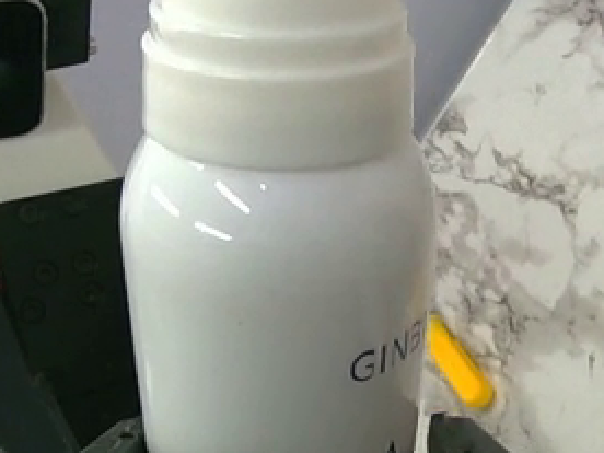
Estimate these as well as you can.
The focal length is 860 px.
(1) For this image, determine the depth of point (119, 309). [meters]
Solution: Its depth is about 0.218 m.
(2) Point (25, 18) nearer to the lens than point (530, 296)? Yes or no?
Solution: yes
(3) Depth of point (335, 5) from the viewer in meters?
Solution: Roughly 0.095 m from the viewpoint.
